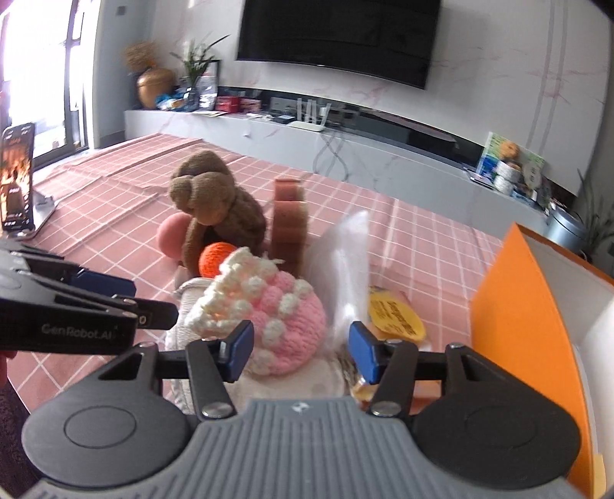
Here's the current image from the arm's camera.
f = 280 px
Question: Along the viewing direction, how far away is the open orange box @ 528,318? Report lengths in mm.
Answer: The open orange box @ 528,318 sits about 154 millimeters away.

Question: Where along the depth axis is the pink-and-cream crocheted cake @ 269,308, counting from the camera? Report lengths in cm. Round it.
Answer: I'd estimate 20 centimeters.

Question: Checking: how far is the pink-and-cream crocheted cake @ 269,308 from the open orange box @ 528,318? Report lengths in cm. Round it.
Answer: 19 centimeters

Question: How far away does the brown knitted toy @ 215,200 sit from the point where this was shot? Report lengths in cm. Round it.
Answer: Depth: 23 centimeters.

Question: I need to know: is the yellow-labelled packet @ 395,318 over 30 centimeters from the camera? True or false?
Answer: false

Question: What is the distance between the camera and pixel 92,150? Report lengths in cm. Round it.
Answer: Pixel 92,150 sits about 181 centimeters away.

